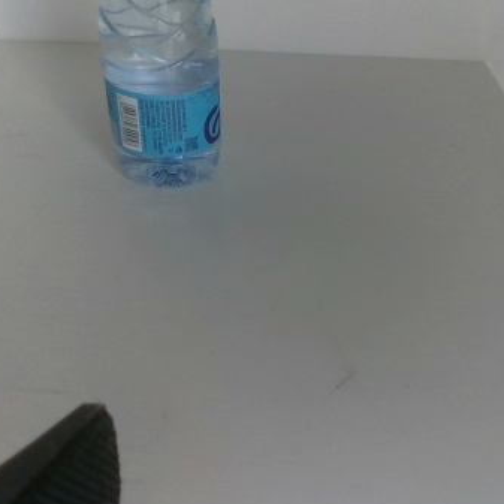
**Question:** Find the offset of the bottle at column 159, row 32 from the fingertip point, expressed in the gripper frame. A rough figure will do. Say it as you would aloud.
**Answer:** Left by seventy-seven millimetres, up by sixty-eight millimetres, forward by two hundred eighty-five millimetres.

